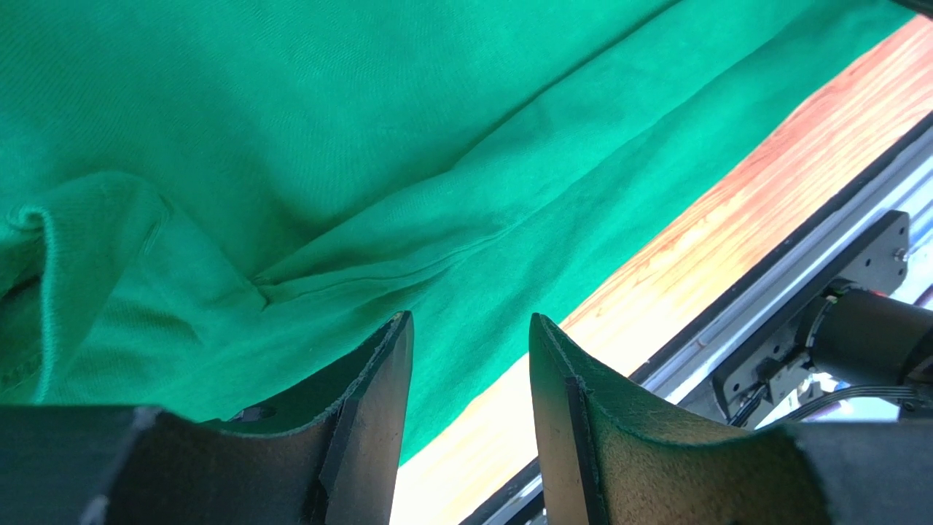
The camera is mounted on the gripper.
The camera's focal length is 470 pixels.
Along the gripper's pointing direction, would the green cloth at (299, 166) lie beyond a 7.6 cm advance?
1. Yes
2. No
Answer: 2. No
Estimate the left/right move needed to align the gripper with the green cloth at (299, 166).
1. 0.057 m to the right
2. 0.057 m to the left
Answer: 2. 0.057 m to the left
